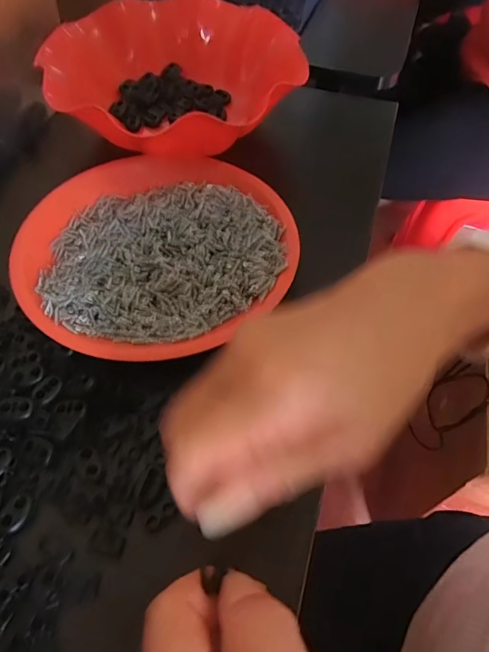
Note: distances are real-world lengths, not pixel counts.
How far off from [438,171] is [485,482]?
1.871ft

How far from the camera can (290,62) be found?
16.19 inches

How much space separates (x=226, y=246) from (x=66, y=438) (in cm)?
16.4

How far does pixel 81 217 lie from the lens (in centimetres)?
36.2

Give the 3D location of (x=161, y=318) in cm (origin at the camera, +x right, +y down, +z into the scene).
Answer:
(-5.5, -0.5, 30.7)

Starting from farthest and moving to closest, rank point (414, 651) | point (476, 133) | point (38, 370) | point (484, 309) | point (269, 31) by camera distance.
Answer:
point (476, 133)
point (269, 31)
point (414, 651)
point (38, 370)
point (484, 309)

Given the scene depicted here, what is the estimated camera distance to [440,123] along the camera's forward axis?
780mm

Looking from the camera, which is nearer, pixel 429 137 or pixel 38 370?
pixel 38 370

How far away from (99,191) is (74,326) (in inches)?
5.47

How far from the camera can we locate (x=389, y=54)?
0.715 metres

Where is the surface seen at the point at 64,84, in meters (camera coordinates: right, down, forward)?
(-0.154, -0.208, 0.401)

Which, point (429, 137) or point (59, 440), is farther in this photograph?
point (429, 137)

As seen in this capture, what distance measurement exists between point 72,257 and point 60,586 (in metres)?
0.209

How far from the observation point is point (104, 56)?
454 mm

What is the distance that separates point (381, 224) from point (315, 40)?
0.789 m

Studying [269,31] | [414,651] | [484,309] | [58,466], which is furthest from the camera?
[269,31]

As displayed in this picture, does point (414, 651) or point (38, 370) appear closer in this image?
point (38, 370)

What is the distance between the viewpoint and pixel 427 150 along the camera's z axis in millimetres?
827

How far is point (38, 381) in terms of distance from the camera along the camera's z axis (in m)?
0.283

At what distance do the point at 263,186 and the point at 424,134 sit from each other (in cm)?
57.2

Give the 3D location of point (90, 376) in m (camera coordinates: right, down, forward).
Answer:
(-0.093, 0.030, 0.282)

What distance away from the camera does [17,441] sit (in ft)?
0.861

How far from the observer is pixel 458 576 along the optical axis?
0.348 m
